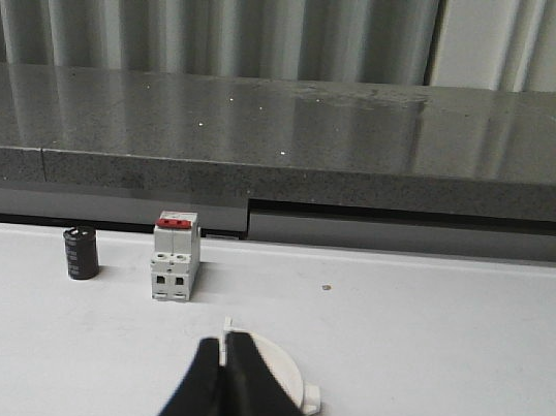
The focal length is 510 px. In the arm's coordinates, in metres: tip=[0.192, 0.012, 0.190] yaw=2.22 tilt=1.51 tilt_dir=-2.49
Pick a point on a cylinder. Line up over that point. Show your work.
Cylinder: at (79, 237)
Spot straight below the gripper: below the image
Gap right in the image ≈ -0.143 m
Gap up in the image ≈ 0.354 m
Image right, in the arm's axes = (cos(yaw), sin(yaw)) = (cos(2.22), sin(2.22)) = (-0.605, 0.797)
Image up, in the arm's axes = (-sin(yaw), cos(yaw)) = (-0.797, -0.605)
Move = gap right × image right + gap up × image up = -0.143 × (-0.605, 0.797) + 0.354 × (-0.797, -0.605) = (-0.196, -0.328) m
Goal = tip + move = (0.192, 0.012) + (-0.196, -0.328) = (-0.004, -0.316) m
Length of the move = √((-0.196)² + (-0.328)²) = 0.382 m
Lined up to begin with (within 0.02 m)? 0.382 ≥ 0.02, so no
